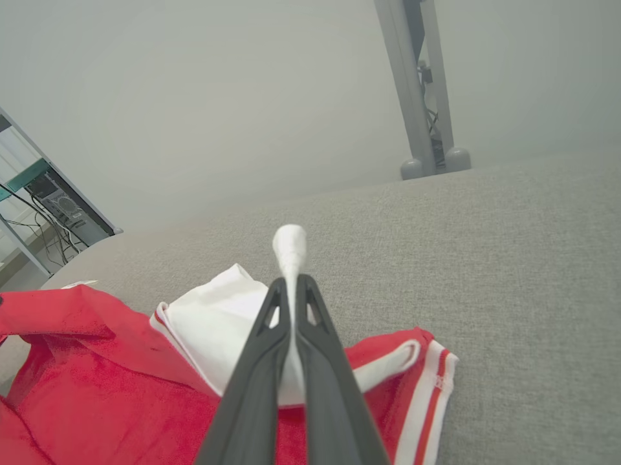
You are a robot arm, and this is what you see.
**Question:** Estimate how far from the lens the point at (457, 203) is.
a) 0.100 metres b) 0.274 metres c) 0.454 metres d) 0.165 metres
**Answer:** b

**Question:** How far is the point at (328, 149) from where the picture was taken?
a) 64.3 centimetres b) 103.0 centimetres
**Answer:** a

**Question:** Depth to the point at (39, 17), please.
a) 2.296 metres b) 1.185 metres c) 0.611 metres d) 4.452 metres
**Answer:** c

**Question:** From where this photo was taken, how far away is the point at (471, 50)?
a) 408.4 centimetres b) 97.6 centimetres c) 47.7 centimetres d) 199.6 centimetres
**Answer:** c

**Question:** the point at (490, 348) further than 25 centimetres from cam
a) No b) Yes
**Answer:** a

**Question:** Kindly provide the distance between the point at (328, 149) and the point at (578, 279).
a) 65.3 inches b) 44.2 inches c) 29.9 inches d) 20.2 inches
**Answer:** d

